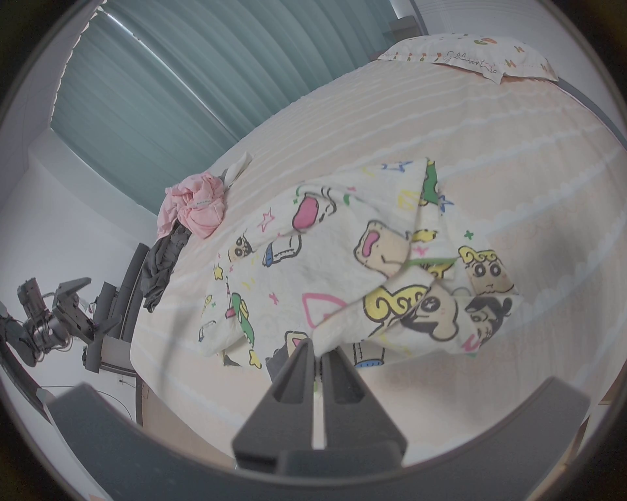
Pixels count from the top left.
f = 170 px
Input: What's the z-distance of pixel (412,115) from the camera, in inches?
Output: 8.6
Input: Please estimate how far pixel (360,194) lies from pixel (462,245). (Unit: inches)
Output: 3.7
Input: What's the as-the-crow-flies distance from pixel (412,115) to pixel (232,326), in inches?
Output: 15.8
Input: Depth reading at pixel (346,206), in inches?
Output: 4.0
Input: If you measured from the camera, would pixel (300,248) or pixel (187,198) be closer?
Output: pixel (300,248)
